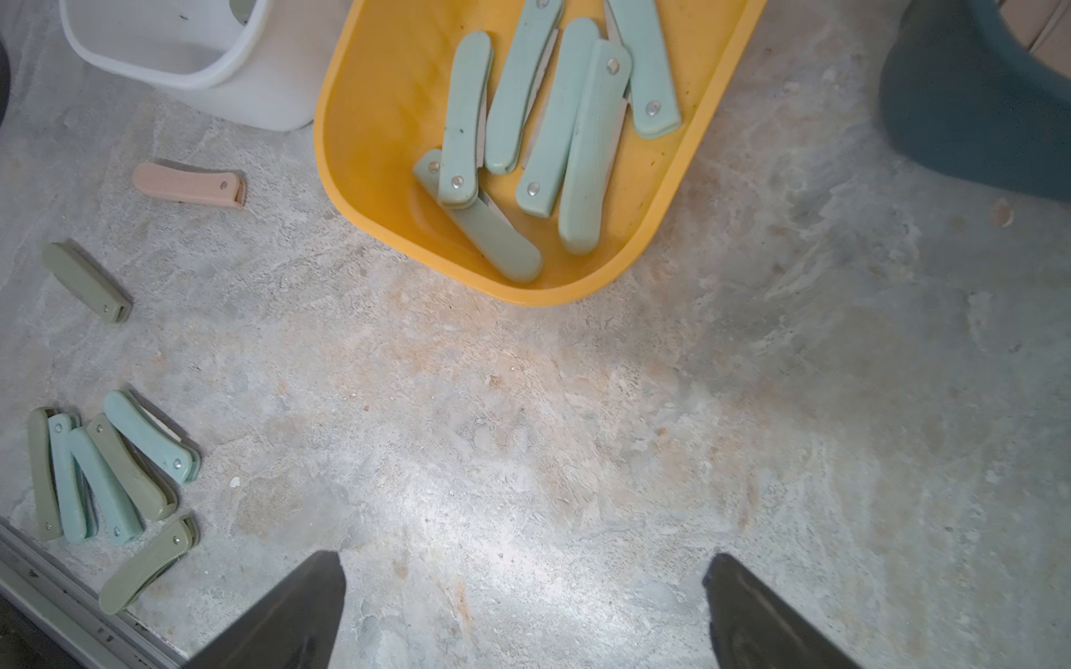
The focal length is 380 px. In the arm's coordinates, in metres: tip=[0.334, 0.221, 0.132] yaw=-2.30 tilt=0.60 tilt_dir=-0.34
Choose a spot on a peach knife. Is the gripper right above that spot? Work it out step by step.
Peach knife: at (188, 185)
Going straight down, the gripper lands at: (576, 469)
Offset right in the picture ~ -0.284 m
Offset up in the picture ~ 0.181 m
Picture right, in the arm's axes = (cos(yaw), sin(yaw)) = (cos(-2.30), sin(-2.30)) = (-0.666, -0.746)
Picture up, in the arm's axes = (-sin(yaw), cos(yaw)) = (0.746, -0.666)
Move = offset right * picture right + offset up * picture up = -0.284 * (-0.666, -0.746) + 0.181 * (0.746, -0.666) = (0.324, 0.091) m
Target = tip + move = (0.334, 0.221) + (0.324, 0.091) = (0.658, 0.312) m
Distance to move = sqrt(0.324**2 + 0.091**2) = 0.337 m
Lined up (within 0.02 m)? 0.337 >= 0.02, so no
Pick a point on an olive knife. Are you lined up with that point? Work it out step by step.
Olive knife: at (87, 281)
Going straight down, the gripper lands at: (576, 469)
Offset right in the picture ~ -0.398 m
Offset up in the picture ~ 0.122 m
Picture right, in the arm's axes = (cos(yaw), sin(yaw)) = (cos(-2.30), sin(-2.30)) = (-0.666, -0.746)
Picture up, in the arm's axes = (-sin(yaw), cos(yaw)) = (0.746, -0.666)
Move = offset right * picture right + offset up * picture up = -0.398 * (-0.666, -0.746) + 0.122 * (0.746, -0.666) = (0.356, 0.216) m
Target = tip + move = (0.334, 0.221) + (0.356, 0.216) = (0.690, 0.437) m
Distance to move = sqrt(0.356**2 + 0.216**2) = 0.416 m
Lined up (within 0.02 m)? 0.416 >= 0.02, so no
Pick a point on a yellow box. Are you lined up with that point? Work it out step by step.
Yellow box: at (347, 145)
Going straight down, the gripper lands at: (576, 469)
Offset right in the picture ~ -0.104 m
Offset up in the picture ~ 0.154 m
Picture right, in the arm's axes = (cos(yaw), sin(yaw)) = (cos(-2.30), sin(-2.30)) = (-0.666, -0.746)
Picture up, in the arm's axes = (-sin(yaw), cos(yaw)) = (0.746, -0.666)
Move = offset right * picture right + offset up * picture up = -0.104 * (-0.666, -0.746) + 0.154 * (0.746, -0.666) = (0.184, -0.025) m
Target = tip + move = (0.334, 0.221) + (0.184, -0.025) = (0.518, 0.196) m
Distance to move = sqrt(0.184**2 + (-0.025)**2) = 0.186 m
Lined up (within 0.02 m)? 0.186 >= 0.02, so no
